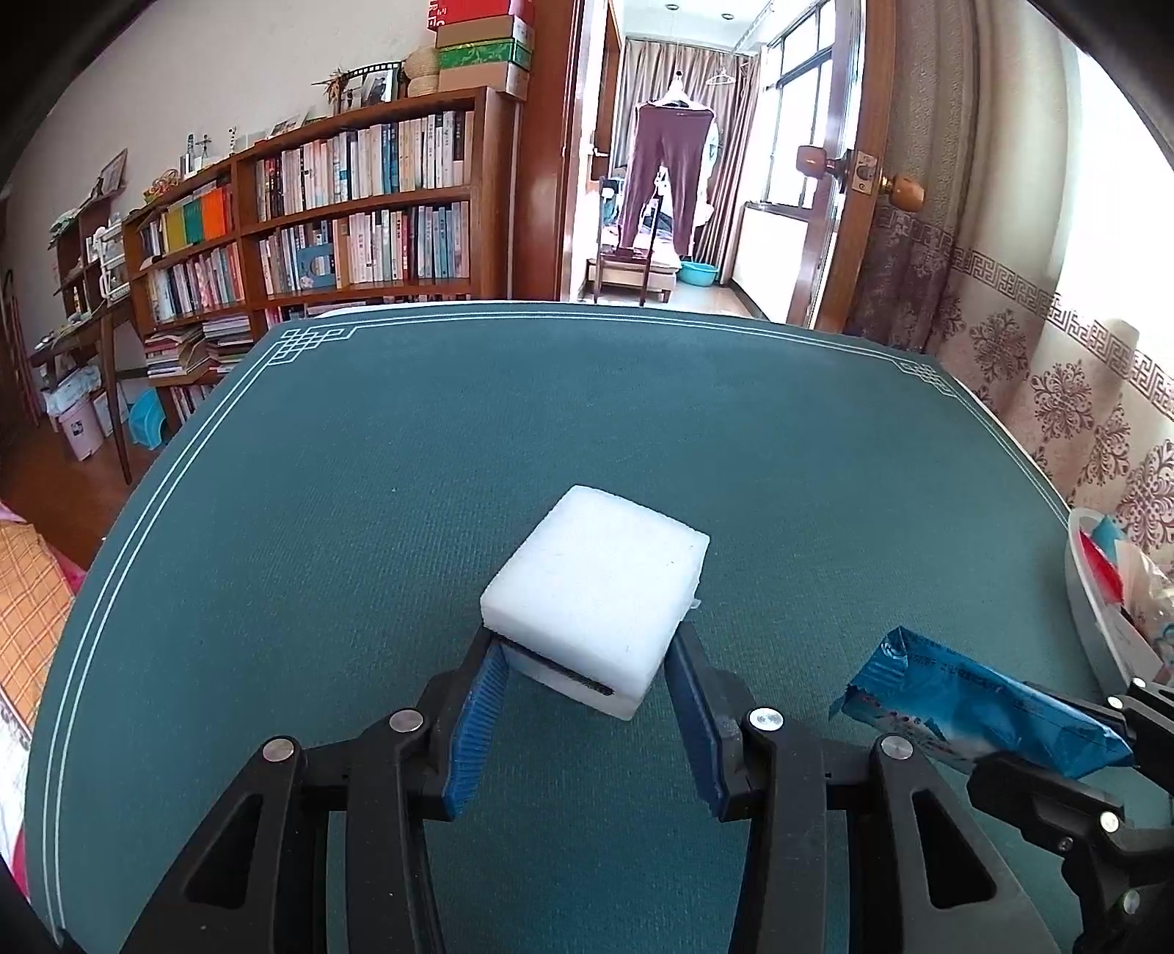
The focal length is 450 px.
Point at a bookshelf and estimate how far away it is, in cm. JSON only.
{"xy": [486, 273], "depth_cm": 100.6}
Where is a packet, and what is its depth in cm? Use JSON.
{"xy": [919, 690], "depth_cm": 9.3}
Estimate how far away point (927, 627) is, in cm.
17.1
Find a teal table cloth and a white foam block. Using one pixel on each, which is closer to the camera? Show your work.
Teal table cloth: at (303, 558), depth ≈ 17.2 cm
White foam block: at (596, 591), depth ≈ 10.9 cm
Depths: 10.9 < 17.2
Closer: white foam block
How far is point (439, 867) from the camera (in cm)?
9.8
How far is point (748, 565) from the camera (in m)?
0.192
